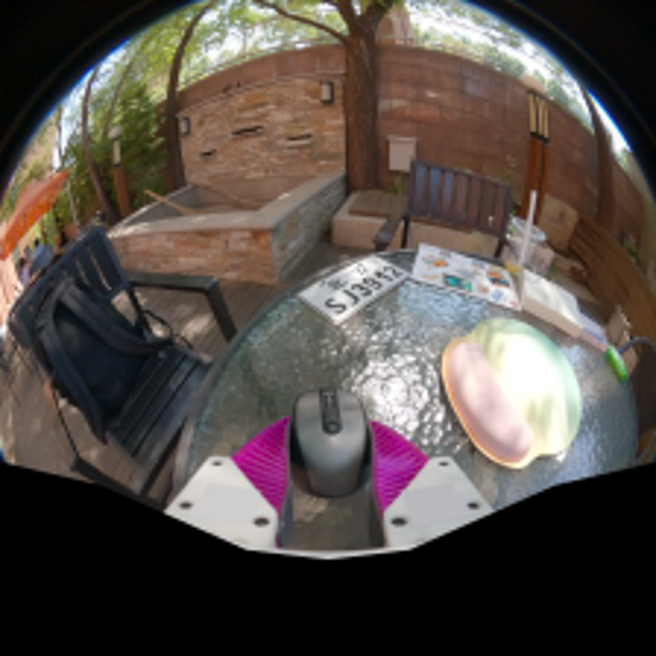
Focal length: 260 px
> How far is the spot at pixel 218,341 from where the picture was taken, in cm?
Roughly 135.1 cm from the viewpoint.
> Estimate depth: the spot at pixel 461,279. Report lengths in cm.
Roughly 41.0 cm from the viewpoint.
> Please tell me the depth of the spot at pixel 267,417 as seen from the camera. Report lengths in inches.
9.5 in, roughly.
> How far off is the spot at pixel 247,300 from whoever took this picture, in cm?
About 159.1 cm from the camera.
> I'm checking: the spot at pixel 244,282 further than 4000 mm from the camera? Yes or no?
No.
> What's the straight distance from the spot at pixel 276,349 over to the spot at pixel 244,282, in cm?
That's roughly 157.0 cm.
